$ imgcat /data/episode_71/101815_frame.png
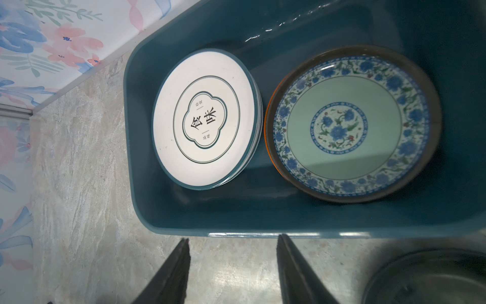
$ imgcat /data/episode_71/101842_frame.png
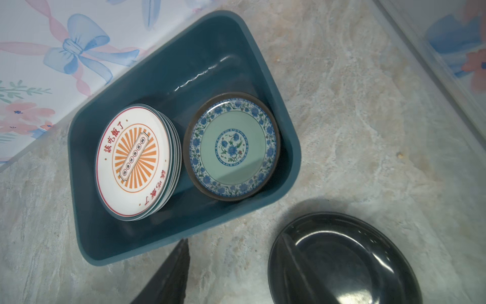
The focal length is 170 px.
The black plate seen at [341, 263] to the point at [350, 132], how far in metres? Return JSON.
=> {"result_m": 0.152}
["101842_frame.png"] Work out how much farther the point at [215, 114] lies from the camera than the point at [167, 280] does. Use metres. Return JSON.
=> {"result_m": 0.204}
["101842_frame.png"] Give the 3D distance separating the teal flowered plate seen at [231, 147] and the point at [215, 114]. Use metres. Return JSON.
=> {"result_m": 0.056}
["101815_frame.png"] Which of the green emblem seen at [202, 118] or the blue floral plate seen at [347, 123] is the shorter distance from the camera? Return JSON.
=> {"result": "blue floral plate"}
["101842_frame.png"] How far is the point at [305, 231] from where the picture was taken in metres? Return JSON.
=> {"result_m": 0.215}
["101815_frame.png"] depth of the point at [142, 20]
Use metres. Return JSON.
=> {"result_m": 0.353}
